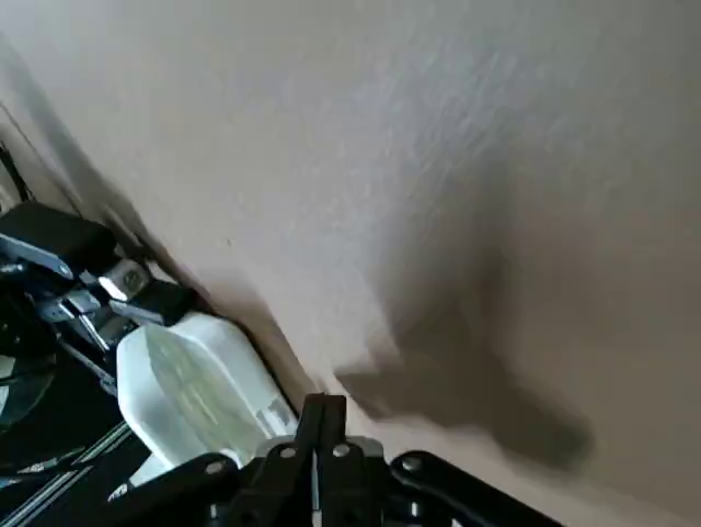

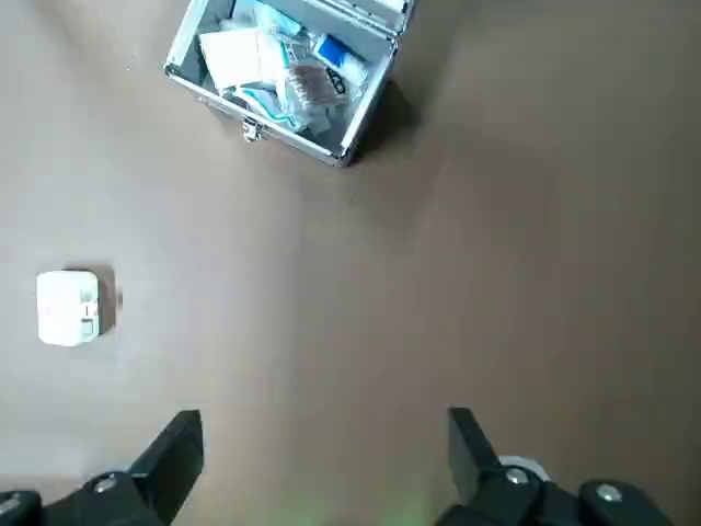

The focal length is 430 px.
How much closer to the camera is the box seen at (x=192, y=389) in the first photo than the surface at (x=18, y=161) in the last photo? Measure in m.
0.448 meters.
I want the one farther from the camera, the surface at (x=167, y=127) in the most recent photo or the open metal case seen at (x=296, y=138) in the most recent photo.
The surface at (x=167, y=127) in the most recent photo.
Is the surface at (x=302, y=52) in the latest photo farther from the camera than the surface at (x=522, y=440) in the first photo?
Yep.
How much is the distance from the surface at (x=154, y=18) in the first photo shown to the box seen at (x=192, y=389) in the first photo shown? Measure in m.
0.159 meters.
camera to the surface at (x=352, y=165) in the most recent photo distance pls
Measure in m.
0.643 meters.
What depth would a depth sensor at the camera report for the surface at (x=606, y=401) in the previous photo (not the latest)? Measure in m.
0.081 meters.
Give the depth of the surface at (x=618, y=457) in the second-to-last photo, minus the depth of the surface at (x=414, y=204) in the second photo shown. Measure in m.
-0.560 meters.
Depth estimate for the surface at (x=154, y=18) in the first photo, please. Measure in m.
0.101 meters.
